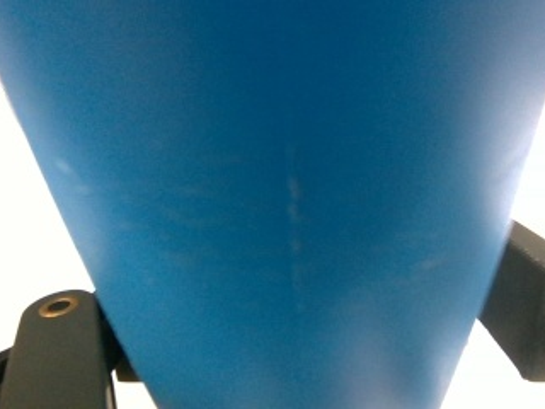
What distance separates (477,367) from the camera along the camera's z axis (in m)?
0.132

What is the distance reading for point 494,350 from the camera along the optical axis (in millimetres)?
133

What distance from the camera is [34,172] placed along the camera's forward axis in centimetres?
25.6

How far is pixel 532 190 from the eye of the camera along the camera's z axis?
204mm

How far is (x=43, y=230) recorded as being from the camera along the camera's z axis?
0.210m

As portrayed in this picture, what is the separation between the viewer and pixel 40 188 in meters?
0.243

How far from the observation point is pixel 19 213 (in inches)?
8.80
